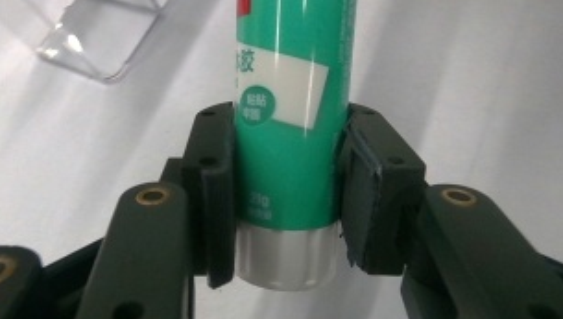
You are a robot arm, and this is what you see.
(1) The spot at pixel (76, 39) or the green glue stick @ (290, 93): which one is farther away from the camera?
Solution: Probably the spot at pixel (76, 39).
(2) The spot at pixel (98, 10) or the spot at pixel (342, 152): which one is farther away from the camera?
Solution: Probably the spot at pixel (98, 10).
(3) The spot at pixel (93, 58) or the spot at pixel (414, 308): which one is farther away from the camera?
Solution: Probably the spot at pixel (93, 58).
(4) The spot at pixel (288, 37) or the spot at pixel (98, 183): which one is farther away from the camera?
Solution: Probably the spot at pixel (98, 183).
(5) What is the true 3D distance from the spot at pixel (98, 10) to the green glue stick @ (290, 93)?
Solution: Roughly 17.5 cm.
